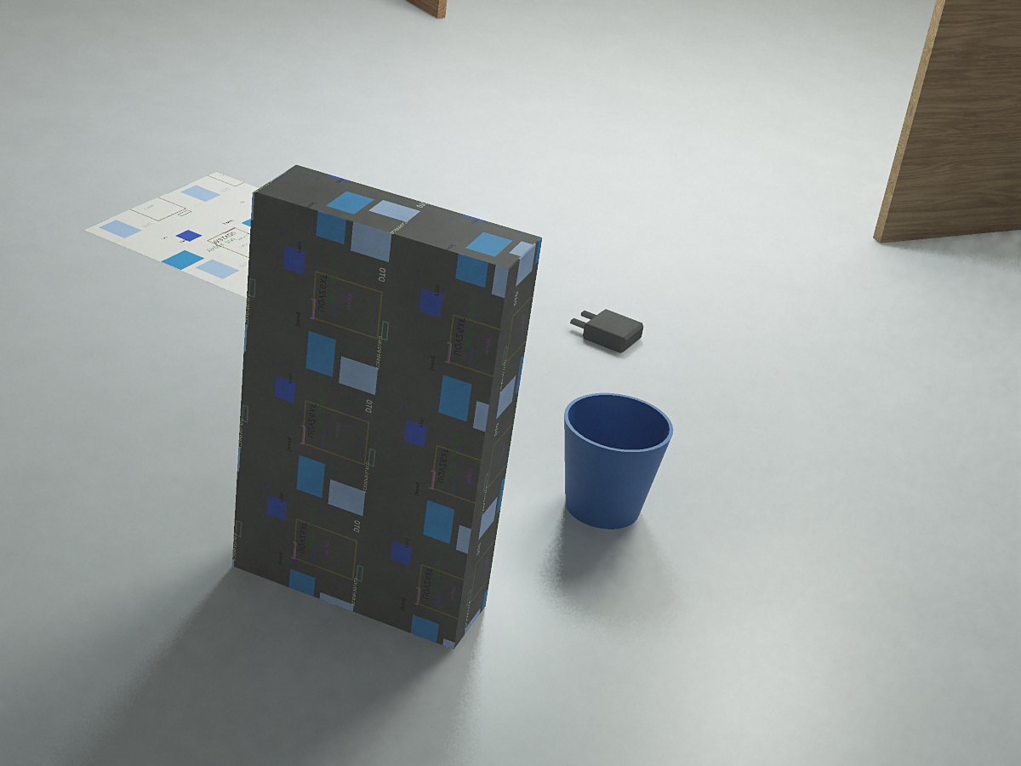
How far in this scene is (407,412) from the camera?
3.551ft

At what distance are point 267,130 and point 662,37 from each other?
0.76m

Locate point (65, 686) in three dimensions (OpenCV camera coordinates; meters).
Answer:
(-0.294, 0.200, 1.074)

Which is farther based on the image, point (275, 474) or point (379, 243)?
point (275, 474)

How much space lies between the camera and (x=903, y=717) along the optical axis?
1158 millimetres

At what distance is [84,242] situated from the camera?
5.323ft

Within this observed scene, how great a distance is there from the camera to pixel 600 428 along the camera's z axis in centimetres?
134.1

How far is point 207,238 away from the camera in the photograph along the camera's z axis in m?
1.67

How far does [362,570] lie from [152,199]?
71.3cm

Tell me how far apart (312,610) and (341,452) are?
0.13m

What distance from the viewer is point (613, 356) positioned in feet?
5.13

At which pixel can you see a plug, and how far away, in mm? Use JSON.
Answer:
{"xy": [610, 329], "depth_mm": 1570}

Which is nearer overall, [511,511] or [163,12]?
[511,511]

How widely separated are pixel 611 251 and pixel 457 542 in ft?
2.34

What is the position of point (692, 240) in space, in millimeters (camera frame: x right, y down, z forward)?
(203, -159, 1818)

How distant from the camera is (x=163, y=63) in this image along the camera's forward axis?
6.815 ft

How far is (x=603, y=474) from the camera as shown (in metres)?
1.28

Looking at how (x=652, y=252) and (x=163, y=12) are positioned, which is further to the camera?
(x=163, y=12)
